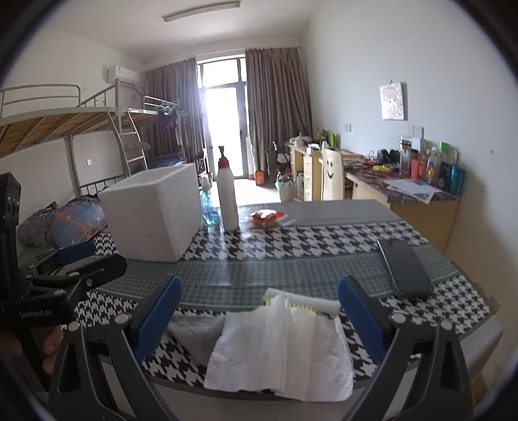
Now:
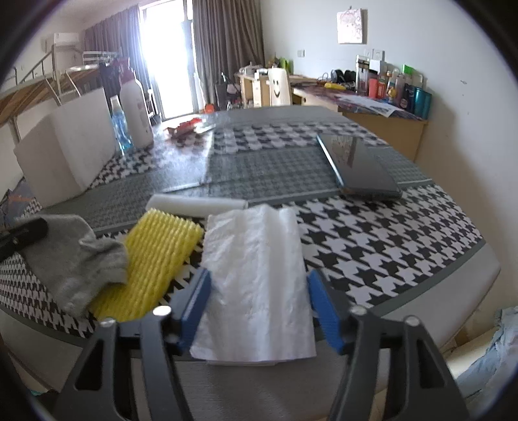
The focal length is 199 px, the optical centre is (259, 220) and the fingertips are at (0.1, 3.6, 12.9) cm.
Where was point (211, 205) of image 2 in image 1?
[318, 304]
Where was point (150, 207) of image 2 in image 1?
[268, 298]
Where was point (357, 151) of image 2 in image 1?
[406, 257]
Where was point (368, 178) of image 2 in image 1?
[413, 281]
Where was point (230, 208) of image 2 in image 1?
[332, 308]
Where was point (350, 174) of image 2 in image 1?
[401, 279]
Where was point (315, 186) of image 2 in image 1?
[379, 289]
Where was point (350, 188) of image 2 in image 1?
[401, 291]
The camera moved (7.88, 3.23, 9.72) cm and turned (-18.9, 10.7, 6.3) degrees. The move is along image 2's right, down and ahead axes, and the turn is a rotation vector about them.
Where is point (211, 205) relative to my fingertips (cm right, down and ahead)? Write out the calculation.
Match in image 1: (318, 304)
Lens distortion: too large to triangulate
Depth ~ 17.4 cm
Right of the camera = (x - centre x) * depth / focal length = (211 - 259) * 17.4 / 199 = -4.2 cm
Down from the camera = (y - centre y) * depth / focal length = (205 - 220) * 17.4 / 199 = -1.3 cm
Offset = (right, down, depth) - fingertips = (-4.2, -1.3, 17.4) - (0.1, 3.6, 12.9) = (-4.3, -4.9, 4.5) cm
Between the fingers? no
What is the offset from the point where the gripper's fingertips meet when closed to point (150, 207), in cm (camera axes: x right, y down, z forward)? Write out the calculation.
Match in image 1: (268, 298)
Lens distortion: too large to triangulate
Depth ~ 18.3 cm
Right of the camera ~ -11.2 cm
Down from the camera ~ -1.4 cm
Offset = (right, down, depth) - fingertips = (-11.2, -1.4, 18.3) - (0.1, 3.6, 12.9) = (-11.3, -5.0, 5.4) cm
Between the fingers? no
